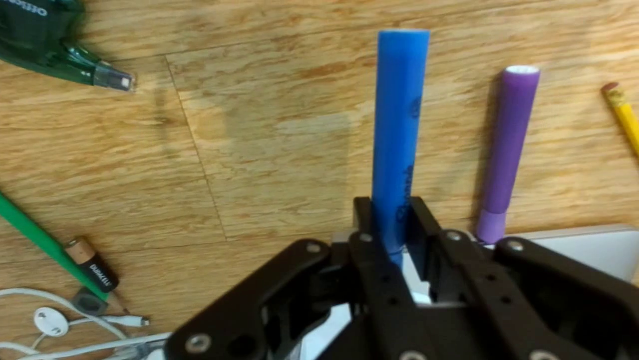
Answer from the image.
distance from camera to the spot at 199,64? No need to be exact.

21 cm

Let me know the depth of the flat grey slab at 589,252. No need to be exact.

26 cm

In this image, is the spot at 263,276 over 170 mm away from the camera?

No

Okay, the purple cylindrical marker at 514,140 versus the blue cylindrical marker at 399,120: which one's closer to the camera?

The blue cylindrical marker

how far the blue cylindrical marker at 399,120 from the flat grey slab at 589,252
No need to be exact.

22 cm

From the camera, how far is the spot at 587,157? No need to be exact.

24 cm

